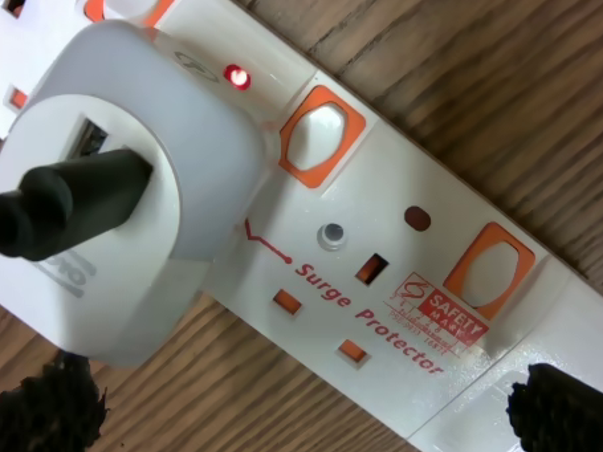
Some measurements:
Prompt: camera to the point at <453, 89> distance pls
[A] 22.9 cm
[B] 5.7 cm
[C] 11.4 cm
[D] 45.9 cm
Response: C

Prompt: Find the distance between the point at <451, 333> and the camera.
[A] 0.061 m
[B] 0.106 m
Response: B

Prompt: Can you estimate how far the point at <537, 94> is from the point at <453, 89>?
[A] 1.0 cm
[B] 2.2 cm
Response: B

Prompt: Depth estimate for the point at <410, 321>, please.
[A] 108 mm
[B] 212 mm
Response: A

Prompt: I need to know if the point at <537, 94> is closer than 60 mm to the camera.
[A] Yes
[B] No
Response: B

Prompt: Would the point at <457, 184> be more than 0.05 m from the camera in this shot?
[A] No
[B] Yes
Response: B

